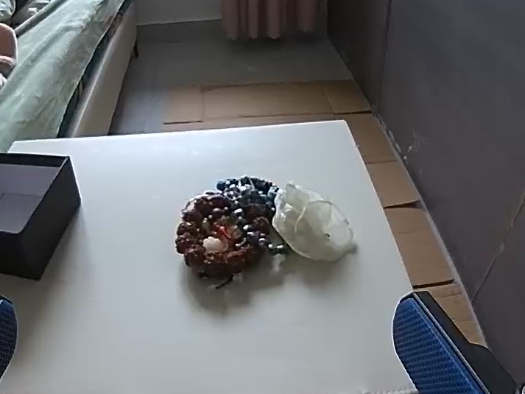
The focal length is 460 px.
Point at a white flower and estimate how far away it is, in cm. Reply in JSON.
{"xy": [314, 225], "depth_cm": 38.7}
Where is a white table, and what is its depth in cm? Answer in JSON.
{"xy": [124, 323], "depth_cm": 34.9}
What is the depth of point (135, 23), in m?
1.81
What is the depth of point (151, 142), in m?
0.56
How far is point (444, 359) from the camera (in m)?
0.08
